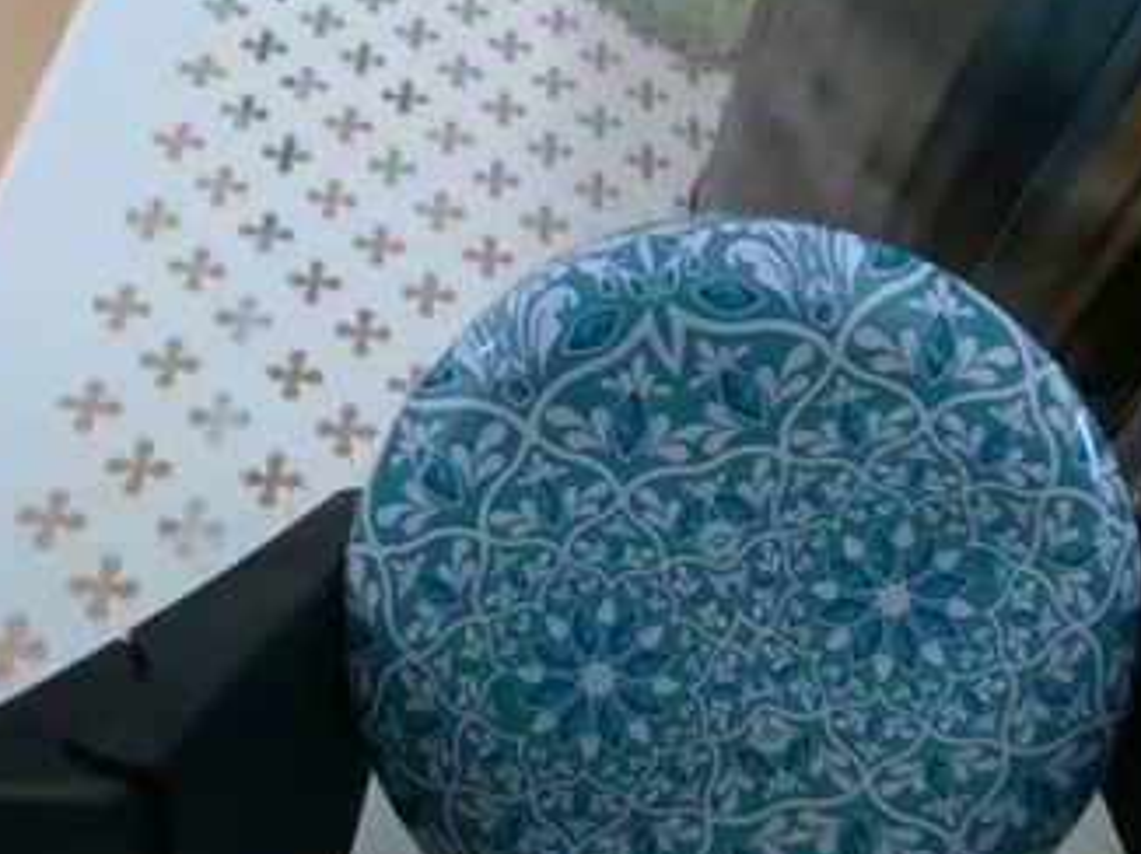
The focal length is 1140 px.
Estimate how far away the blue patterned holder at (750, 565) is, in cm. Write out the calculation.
Real size ≈ 5.8 cm
Edges: (348, 602), (1139, 602)
Size in the image = 1139 − 348 = 791 px
Distance = focal length × real size ÷ size in the image = 1140 × 5.8 ÷ 791 = 8.4 cm
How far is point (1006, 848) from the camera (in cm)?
8.1
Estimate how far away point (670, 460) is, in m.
0.08
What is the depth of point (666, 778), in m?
0.08
